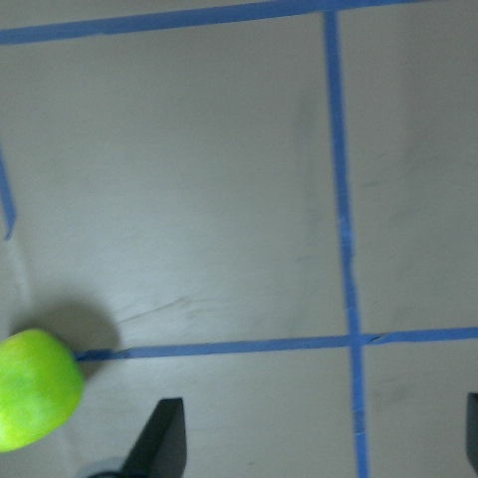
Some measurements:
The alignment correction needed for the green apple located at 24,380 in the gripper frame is 18.6 cm to the left and 5.1 cm down.
